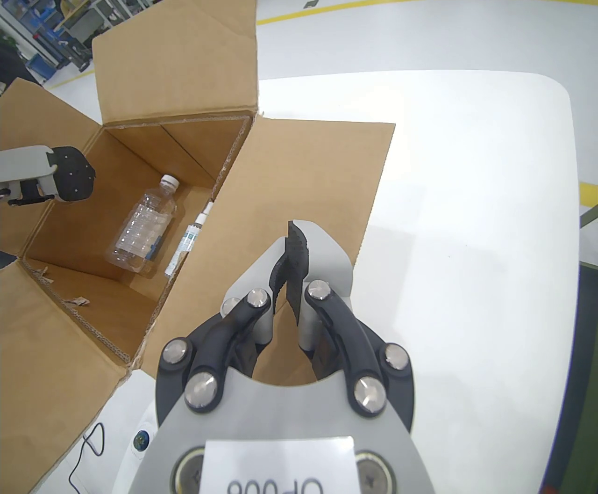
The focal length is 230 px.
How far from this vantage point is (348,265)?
0.10 m

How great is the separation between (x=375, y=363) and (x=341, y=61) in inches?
71.16

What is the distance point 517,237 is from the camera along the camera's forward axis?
0.23 metres

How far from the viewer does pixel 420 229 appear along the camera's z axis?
0.890ft

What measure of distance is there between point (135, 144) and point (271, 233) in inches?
13.31

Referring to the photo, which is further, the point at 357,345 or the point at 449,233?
the point at 449,233

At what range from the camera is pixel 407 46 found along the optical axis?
1259 mm

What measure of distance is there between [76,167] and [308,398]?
318 millimetres

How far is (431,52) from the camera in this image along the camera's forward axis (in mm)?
1184

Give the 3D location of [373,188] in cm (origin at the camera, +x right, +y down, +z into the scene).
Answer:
(5.6, -3.4, 14.9)

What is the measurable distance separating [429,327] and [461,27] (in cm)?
189.2

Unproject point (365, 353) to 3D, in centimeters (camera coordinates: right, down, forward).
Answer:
(2.2, 3.3, 6.4)

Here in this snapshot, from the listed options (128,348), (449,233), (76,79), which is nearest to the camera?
(128,348)

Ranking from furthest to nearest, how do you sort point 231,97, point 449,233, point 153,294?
point 153,294 → point 449,233 → point 231,97

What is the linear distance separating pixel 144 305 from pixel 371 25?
2.08 metres

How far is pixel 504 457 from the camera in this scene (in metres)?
0.17

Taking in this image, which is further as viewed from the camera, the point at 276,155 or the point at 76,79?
the point at 76,79

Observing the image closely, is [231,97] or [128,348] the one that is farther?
[231,97]

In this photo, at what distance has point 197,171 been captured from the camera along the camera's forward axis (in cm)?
37.3

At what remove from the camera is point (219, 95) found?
0.709 ft

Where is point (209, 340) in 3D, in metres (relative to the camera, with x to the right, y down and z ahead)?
(-0.024, 0.030, 0.065)

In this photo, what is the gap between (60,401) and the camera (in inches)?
5.92

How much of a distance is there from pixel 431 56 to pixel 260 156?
5.303 feet
